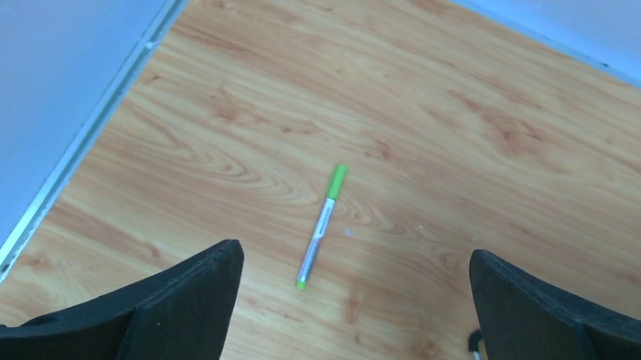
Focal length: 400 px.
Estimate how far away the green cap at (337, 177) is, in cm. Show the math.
Real span: about 4.0 cm
Edges: (330, 198), (342, 165)
Apparent span = sqrt((342 - 330)^2 + (198 - 165)^2) = 35 px
Depth = focal length * real span / apparent span = 400 * 4.0 / 35 = 45.7 cm
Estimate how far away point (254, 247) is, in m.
0.413
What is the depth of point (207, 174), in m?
0.424
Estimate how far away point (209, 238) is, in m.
0.408
